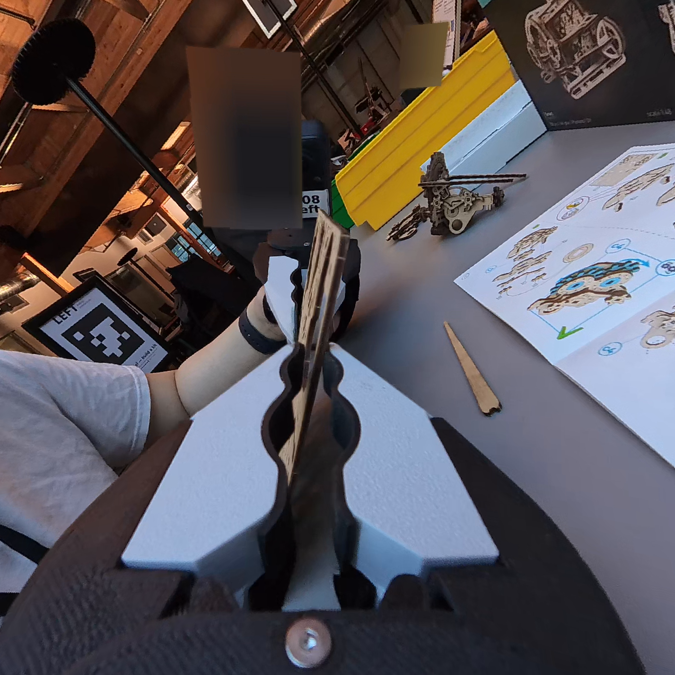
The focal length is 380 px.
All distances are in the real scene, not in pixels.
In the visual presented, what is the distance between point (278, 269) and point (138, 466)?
249 mm

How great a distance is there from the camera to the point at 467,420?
0.621ft

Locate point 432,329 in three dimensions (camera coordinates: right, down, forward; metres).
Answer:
(0.067, -0.002, 0.283)

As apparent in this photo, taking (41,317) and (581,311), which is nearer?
(581,311)

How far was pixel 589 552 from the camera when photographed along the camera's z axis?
113 millimetres

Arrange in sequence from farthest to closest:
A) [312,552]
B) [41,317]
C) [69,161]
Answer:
[69,161] > [41,317] > [312,552]

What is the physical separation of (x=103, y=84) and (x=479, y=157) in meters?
5.67

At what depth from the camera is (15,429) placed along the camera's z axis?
33.6 centimetres

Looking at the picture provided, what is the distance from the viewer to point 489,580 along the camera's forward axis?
5.9cm

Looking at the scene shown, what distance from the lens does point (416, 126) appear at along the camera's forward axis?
0.60 metres

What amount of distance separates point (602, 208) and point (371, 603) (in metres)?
0.26

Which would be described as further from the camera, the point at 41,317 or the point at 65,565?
the point at 41,317

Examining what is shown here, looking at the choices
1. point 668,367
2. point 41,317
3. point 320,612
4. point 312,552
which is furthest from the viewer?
point 41,317

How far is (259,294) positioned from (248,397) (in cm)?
31.8

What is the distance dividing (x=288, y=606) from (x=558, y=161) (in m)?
0.40

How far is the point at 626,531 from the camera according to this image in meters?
0.11

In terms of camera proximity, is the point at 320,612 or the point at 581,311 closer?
the point at 320,612

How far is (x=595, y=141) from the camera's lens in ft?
1.12

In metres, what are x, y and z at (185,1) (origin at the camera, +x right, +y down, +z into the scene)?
(-1.670, -3.536, 4.417)

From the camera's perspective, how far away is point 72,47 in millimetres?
1677

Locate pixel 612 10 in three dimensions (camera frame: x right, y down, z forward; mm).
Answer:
(165, -195, 268)

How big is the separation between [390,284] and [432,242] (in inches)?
2.54

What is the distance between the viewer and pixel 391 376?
27.0cm
